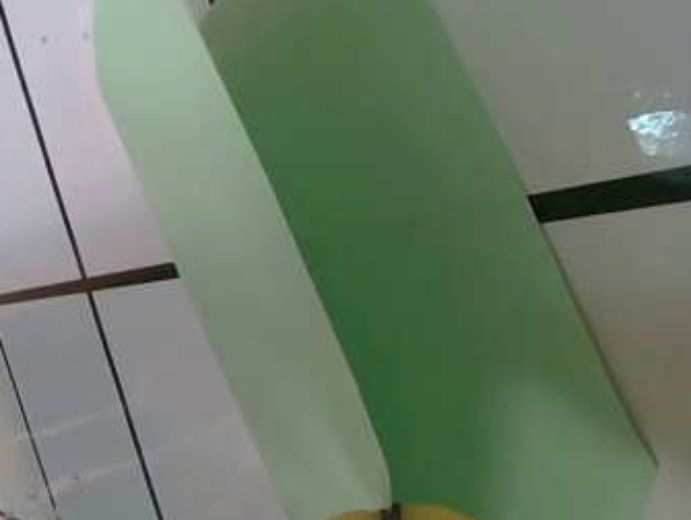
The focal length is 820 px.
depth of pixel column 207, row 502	8.3 inches
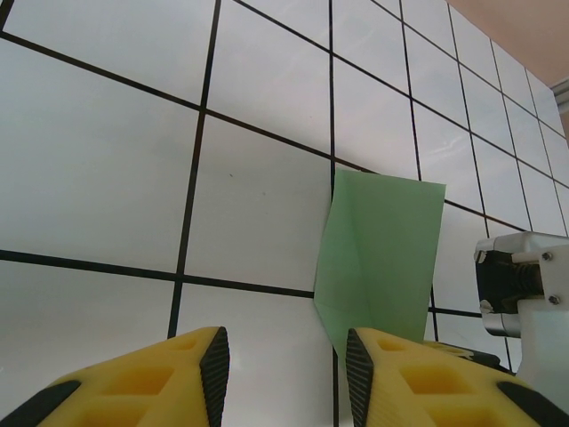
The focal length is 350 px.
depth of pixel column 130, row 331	6.2 inches
